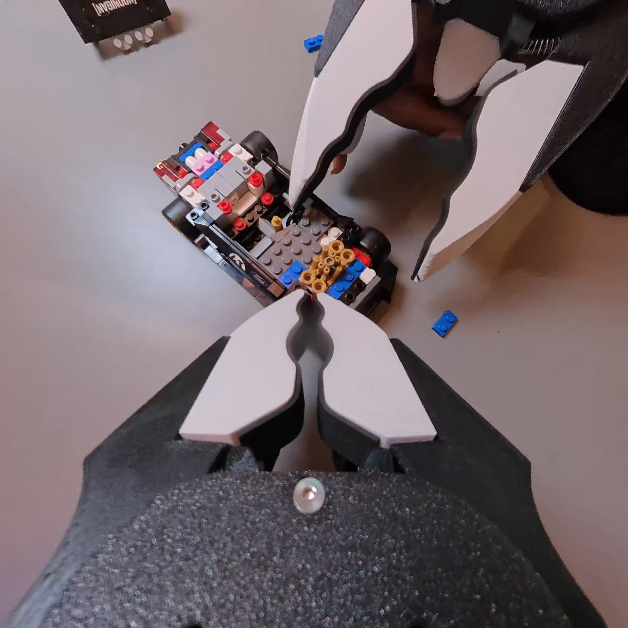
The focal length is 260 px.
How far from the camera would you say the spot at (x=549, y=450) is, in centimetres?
About 15.9 centimetres.

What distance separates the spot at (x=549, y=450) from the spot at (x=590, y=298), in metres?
About 0.105 metres.

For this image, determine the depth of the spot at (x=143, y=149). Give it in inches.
About 7.3 inches.

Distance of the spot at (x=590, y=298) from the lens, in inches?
About 7.0 inches.

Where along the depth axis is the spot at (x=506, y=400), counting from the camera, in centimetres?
About 16.4 centimetres.

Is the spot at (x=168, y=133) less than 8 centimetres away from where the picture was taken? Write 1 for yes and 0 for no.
0

